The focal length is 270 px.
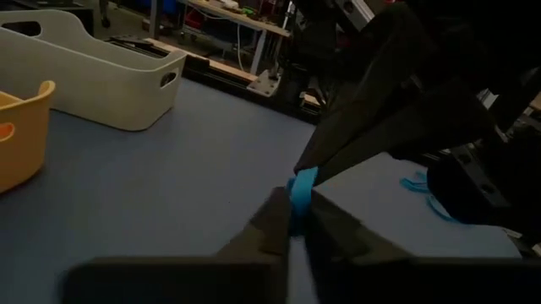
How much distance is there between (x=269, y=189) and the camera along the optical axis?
32.1cm

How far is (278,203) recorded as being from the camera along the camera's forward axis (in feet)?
0.29

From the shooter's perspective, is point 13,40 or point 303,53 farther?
point 303,53

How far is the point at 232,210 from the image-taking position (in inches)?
10.76

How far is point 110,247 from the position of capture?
0.666 ft

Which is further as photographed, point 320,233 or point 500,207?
point 500,207

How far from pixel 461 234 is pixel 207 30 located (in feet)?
10.11

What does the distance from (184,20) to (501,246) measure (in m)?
3.68

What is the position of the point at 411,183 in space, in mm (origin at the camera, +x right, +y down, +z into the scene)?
(224, 47, 439)

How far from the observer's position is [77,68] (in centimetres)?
28.8

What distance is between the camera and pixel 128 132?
0.33m

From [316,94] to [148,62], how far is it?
31.1 centimetres

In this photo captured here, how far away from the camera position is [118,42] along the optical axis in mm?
544

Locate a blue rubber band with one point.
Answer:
(302,187)

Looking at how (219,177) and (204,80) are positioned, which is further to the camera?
(204,80)

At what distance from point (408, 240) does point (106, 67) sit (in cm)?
38.7

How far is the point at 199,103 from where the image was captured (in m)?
0.46

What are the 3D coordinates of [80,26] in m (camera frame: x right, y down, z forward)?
(-0.281, -0.188, 0.397)
